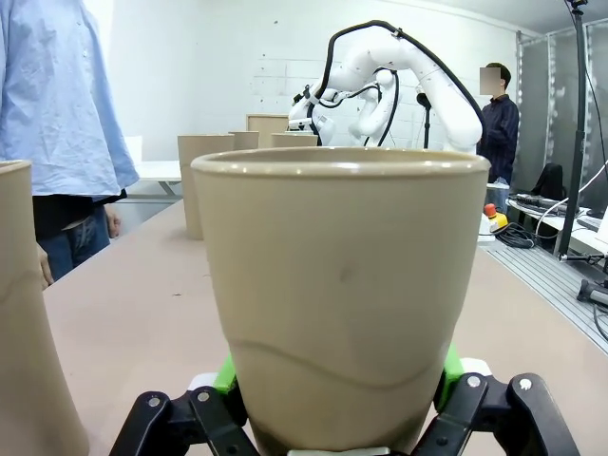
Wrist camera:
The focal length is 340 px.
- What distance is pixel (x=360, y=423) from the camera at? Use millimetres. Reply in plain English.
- Its depth is about 81 millimeters.
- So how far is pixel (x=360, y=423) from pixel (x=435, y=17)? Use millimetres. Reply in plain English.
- 4415 millimeters or so.
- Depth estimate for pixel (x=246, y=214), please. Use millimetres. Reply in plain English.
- 64 millimeters from the camera.
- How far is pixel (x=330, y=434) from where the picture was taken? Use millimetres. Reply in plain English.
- Roughly 82 millimeters from the viewpoint.
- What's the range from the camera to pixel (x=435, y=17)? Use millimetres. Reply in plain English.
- About 3300 millimeters.
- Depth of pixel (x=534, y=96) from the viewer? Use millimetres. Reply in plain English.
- About 3332 millimeters.
